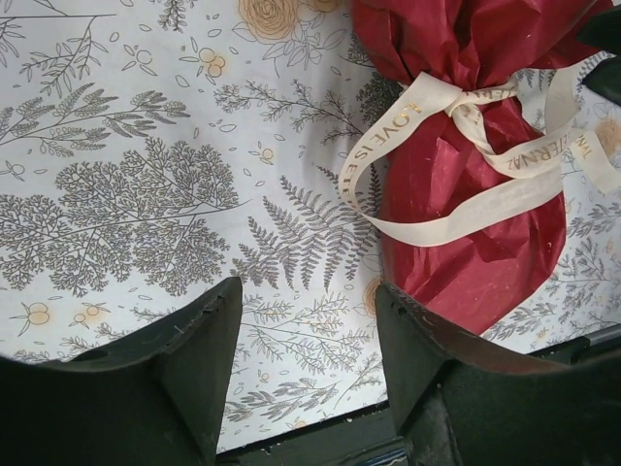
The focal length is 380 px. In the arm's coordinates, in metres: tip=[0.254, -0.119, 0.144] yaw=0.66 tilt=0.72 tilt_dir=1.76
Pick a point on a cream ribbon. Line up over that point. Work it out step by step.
Cream ribbon: at (534, 162)
Where the gripper would land: (239, 221)
Gap right in the image ≈ 0.178 m
Gap up in the image ≈ 0.045 m
Image right, in the arm's axes = (cos(yaw), sin(yaw)) = (cos(0.66), sin(0.66)) = (0.790, 0.613)
Image up, in the arm's axes = (-sin(yaw), cos(yaw)) = (-0.613, 0.790)
Move = gap right · image right + gap up · image up = 0.178 · (0.790, 0.613) + 0.045 · (-0.613, 0.790) = (0.113, 0.145) m
Goal = tip + move = (0.254, -0.119) + (0.113, 0.145) = (0.367, 0.026) m
Distance to move = √(0.113² + 0.145²) = 0.184 m
Lined up before moving (within 0.02 m)? 0.184 ≥ 0.02, so no
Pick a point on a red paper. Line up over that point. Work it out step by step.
Red paper: at (469, 43)
Where the gripper would land: (239, 221)
Gap right in the image ≈ 0.107 m
Gap up in the image ≈ 0.108 m
Image right, in the arm's axes = (cos(yaw), sin(yaw)) = (cos(0.66), sin(0.66)) = (0.790, 0.613)
Image up, in the arm's axes = (-sin(yaw), cos(yaw)) = (-0.613, 0.790)
Move = gap right · image right + gap up · image up = 0.107 · (0.790, 0.613) + 0.108 · (-0.613, 0.790) = (0.018, 0.151) m
Goal = tip + move = (0.254, -0.119) + (0.018, 0.151) = (0.272, 0.032) m
Distance to move = √(0.018² + 0.151²) = 0.152 m
Lined up before moving (within 0.02 m)? 0.152 ≥ 0.02, so no
